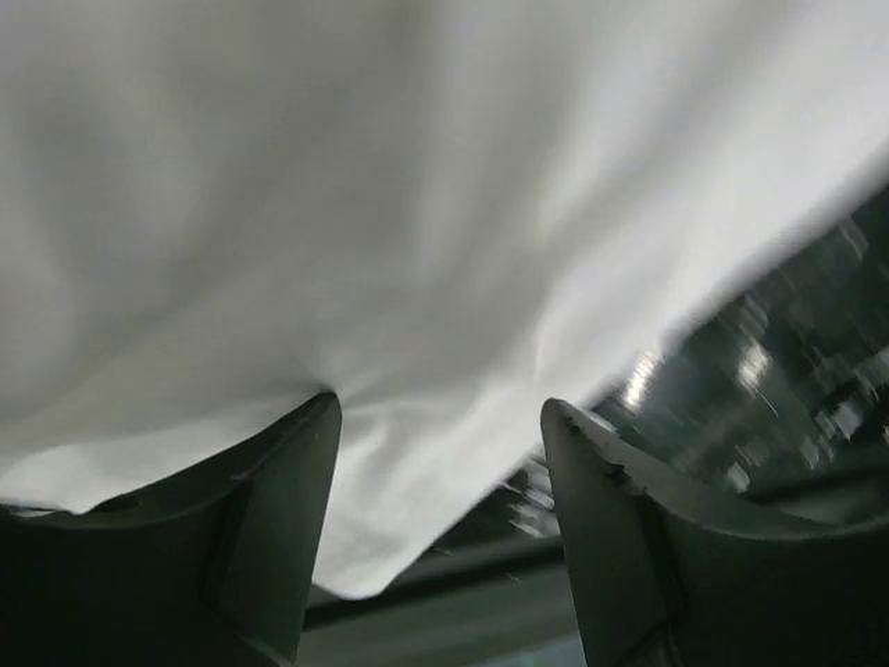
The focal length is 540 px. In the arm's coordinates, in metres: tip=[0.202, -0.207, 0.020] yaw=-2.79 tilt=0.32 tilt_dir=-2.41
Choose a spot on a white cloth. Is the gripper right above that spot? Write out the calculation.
White cloth: pixel (436, 209)
Going straight down, the gripper lands at: (429, 380)
Offset right in the image ≈ 0.002 m
Offset up in the image ≈ 0.056 m
Image right, in the arm's axes = (cos(yaw), sin(yaw)) = (cos(-2.79), sin(-2.79)) = (-0.939, -0.344)
Image up, in the arm's axes = (-sin(yaw), cos(yaw)) = (0.344, -0.939)
Move = offset right × image right + offset up × image up = 0.002 × (-0.939, -0.344) + 0.056 × (0.344, -0.939) = (0.017, -0.053) m
New position = tip + move = (0.202, -0.207) + (0.017, -0.053) = (0.219, -0.260) m
Length of the move = √(0.017² + (-0.053)²) = 0.056 m
Lined up (within 0.02 m)? 0.056 ≥ 0.02, so no
